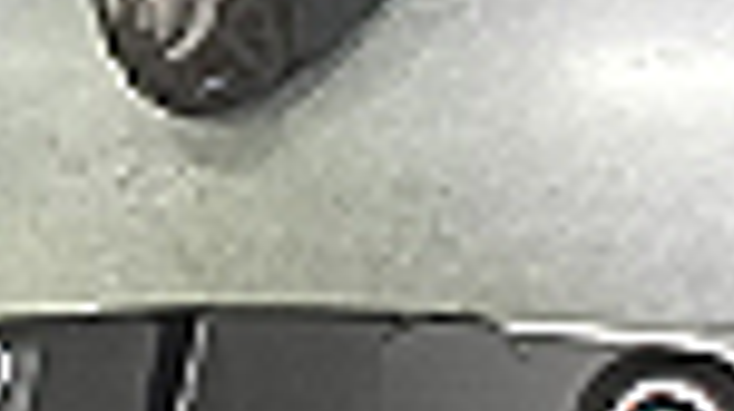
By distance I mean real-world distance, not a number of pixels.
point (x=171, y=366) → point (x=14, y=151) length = 617 mm.
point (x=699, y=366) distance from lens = 490 mm.
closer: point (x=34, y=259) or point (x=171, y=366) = Point (x=171, y=366).
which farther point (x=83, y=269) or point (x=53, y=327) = Point (x=83, y=269).
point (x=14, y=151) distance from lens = 1155 mm.
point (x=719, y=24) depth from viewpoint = 819 mm.
